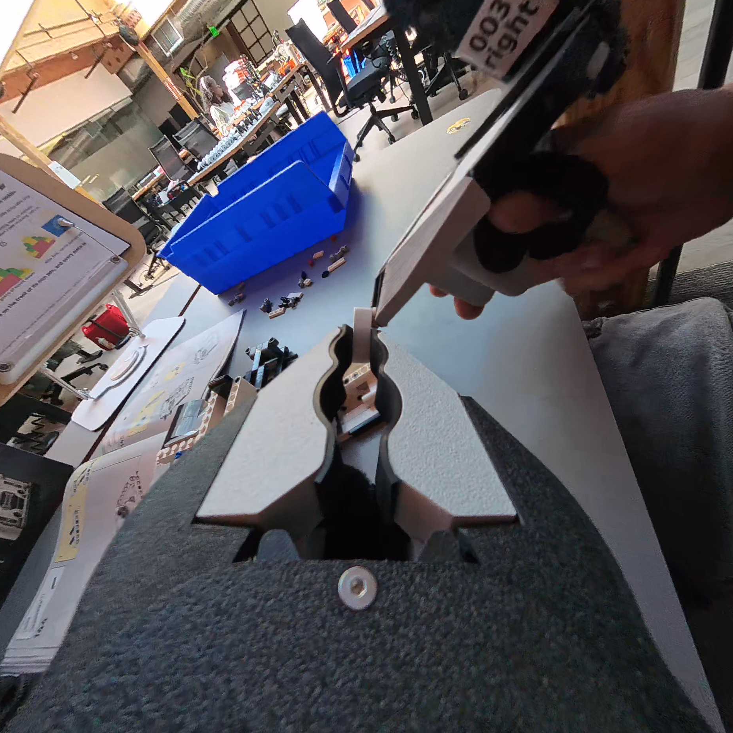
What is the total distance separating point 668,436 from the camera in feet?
0.871

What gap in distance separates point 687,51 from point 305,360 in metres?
2.493

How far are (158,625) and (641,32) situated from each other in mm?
793

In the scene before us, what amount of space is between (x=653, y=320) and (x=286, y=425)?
397mm

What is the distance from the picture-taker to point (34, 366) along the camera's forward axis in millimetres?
391

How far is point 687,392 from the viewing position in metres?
0.266

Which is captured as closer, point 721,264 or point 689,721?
point 689,721

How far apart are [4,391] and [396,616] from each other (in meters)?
0.545

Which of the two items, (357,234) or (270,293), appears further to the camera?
(270,293)

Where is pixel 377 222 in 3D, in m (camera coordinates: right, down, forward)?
(0.013, -0.188, 0.413)

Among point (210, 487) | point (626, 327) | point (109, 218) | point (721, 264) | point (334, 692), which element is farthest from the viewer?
point (721, 264)

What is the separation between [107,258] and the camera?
461 millimetres

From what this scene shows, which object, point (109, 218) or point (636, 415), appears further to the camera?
point (109, 218)

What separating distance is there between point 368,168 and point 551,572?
0.623 meters

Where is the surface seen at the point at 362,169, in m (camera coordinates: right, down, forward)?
(-0.008, -0.347, 0.559)

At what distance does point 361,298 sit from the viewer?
13.04 inches

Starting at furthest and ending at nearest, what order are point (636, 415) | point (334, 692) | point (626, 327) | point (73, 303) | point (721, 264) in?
point (721, 264) > point (73, 303) > point (626, 327) > point (636, 415) > point (334, 692)

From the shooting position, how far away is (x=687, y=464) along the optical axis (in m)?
0.254

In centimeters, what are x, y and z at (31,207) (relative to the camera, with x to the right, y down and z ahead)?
(-47.6, -22.6, 44.4)

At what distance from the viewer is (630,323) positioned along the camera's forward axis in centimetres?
33.0

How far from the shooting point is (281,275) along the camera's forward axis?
1.532 ft

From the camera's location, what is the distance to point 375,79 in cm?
257.7

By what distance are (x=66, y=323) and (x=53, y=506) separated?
0.234m
